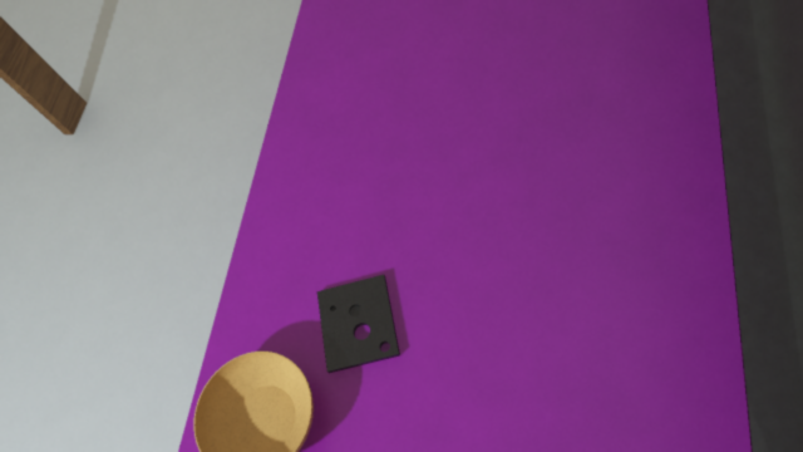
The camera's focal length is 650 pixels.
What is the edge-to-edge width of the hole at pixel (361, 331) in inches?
0.9

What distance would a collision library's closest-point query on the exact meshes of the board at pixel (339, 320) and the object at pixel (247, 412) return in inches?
1.1

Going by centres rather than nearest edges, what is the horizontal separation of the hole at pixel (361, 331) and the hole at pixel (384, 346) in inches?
1.4

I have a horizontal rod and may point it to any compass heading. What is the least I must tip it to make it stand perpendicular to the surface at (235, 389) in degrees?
57

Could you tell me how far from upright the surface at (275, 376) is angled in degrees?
59

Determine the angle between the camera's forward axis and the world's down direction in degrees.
30

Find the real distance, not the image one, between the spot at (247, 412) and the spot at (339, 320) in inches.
6.1

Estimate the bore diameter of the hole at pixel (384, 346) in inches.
0.5

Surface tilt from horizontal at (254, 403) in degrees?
0

